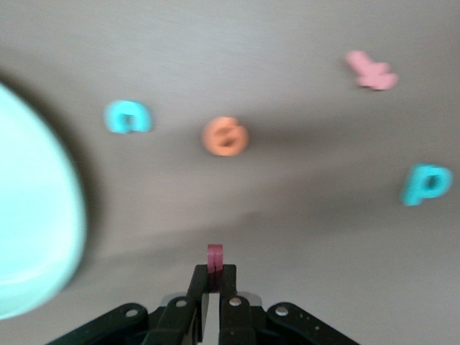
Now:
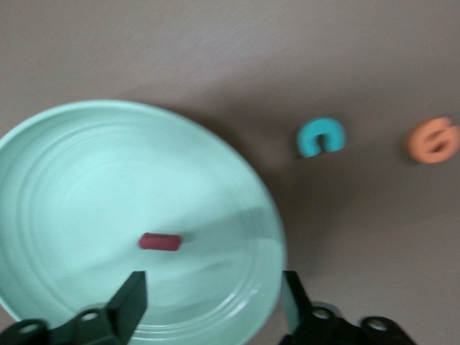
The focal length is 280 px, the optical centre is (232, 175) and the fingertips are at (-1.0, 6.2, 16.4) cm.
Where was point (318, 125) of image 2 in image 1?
[125, 106]
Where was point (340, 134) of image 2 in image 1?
[145, 118]
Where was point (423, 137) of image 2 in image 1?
[214, 131]
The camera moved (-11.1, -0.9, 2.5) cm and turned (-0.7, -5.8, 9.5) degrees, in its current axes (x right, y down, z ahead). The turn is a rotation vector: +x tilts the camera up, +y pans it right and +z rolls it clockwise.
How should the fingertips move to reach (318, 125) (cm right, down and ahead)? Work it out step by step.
In image 1: (125, 106)
Lens distortion: small
Without the rotation = (125, 106) rotated by (0.7, 5.8, -9.5) degrees = (146, 121)
Parallax in x = 146 - 318 = -172 px
Pixels from centre = 146 - 232 = -86 px
Depth = (focal length * move right - pixels from centre * move ahead) / parallax = (280 * (-11.1) - (-86) * 2.5) / (-172) = (-3108 - (-215)) / (-172) = -2893 / (-172) = 16.8 cm
Right of the camera = (x - centre x) * depth / focal length = (318 - 232) * 16.8 / 280 = 5.2 cm
Down from the camera = (y - centre y) * depth / focal length = (125 - 175) * 16.8 / 280 = -3.0 cm
Offset = (right, down, depth) - fingertips = (5.2, -3.0, 16.8) - (-1.0, 6.2, 16.4) = (6.2, -9.2, 0.4) cm
Would the fingertips close on that exact spot? no
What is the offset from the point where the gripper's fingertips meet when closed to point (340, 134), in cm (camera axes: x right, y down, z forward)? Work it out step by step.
In image 1: (145, 118)
Lens distortion: small
Without the rotation = (145, 118) rotated by (0.7, 5.8, -9.5) degrees = (167, 129)
Parallax in x = 167 - 340 = -173 px
Pixels from centre = 167 - 232 = -65 px
Depth = (focal length * move right - pixels from centre * move ahead) / parallax = (280 * (-11.1) - (-65) * 2.5) / (-173) = (-3108 - (-162.5)) / (-173) = -2945.5 / (-173) = 17.0 cm
Right of the camera = (x - centre x) * depth / focal length = (340 - 232) * 17.0 / 280 = 6.6 cm
Down from the camera = (y - centre y) * depth / focal length = (134 - 175) * 17.0 / 280 = -2.5 cm
Offset = (right, down, depth) - fingertips = (6.6, -2.5, 17.0) - (-1.0, 6.2, 16.4) = (7.6, -8.7, 0.6) cm
Would the fingertips close on that exact spot? no
